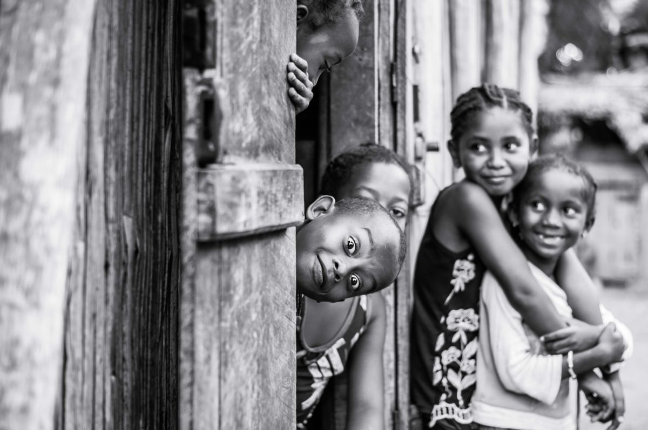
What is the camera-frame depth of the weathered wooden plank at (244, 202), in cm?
113.9
